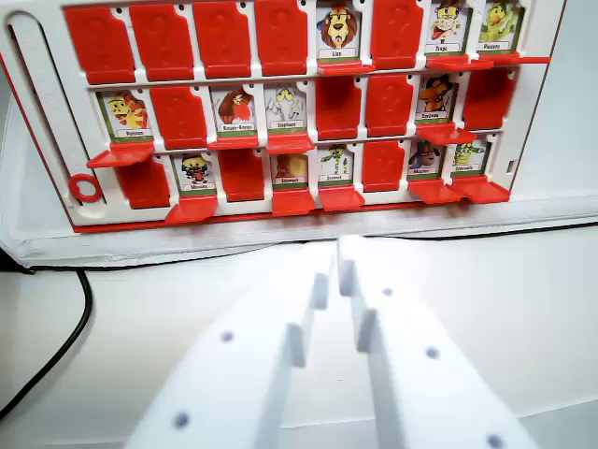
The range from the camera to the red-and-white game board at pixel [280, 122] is 0.20 metres.
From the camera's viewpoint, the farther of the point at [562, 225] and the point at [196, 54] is the point at [562, 225].
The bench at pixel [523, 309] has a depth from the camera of 0.23 metres.
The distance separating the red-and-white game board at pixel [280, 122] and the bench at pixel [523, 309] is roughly 0.21 metres.
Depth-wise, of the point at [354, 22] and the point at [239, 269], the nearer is the point at [354, 22].
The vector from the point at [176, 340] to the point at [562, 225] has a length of 0.29 metres.
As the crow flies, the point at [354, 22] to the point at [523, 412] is 0.26 metres.
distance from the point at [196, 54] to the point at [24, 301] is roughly 0.20 metres
